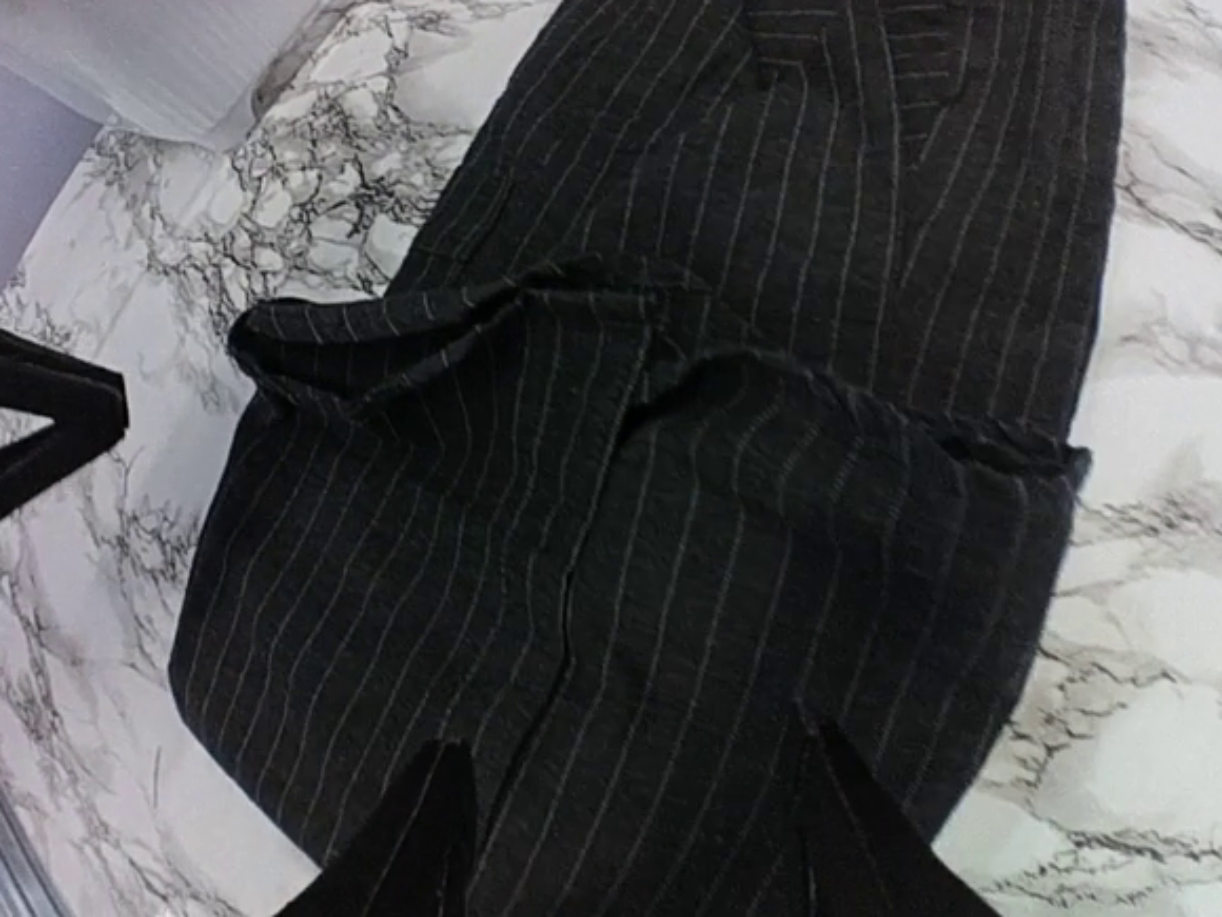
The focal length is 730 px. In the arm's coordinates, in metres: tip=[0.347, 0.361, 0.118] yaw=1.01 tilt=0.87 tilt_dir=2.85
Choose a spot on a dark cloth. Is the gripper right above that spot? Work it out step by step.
Dark cloth: pixel (683, 462)
Where the gripper would land: (712, 728)
Gap right in the picture ≈ -0.004 m
Gap up in the picture ≈ 0.070 m
Picture right, in the arm's axes = (cos(yaw), sin(yaw)) = (cos(1.01), sin(1.01)) = (0.532, 0.847)
Picture up, in the arm's axes = (-sin(yaw), cos(yaw)) = (-0.847, 0.532)
Move = gap right × picture right + gap up × picture up = -0.004 × (0.532, 0.847) + 0.070 × (-0.847, 0.532) = (-0.061, 0.034) m
New position = tip + move = (0.347, 0.361) + (-0.061, 0.034) = (0.286, 0.395) m
Length of the move = √((-0.061)² + 0.034²) = 0.070 m
Lined up (within 0.02 m)? 0.070 ≥ 0.02, so no
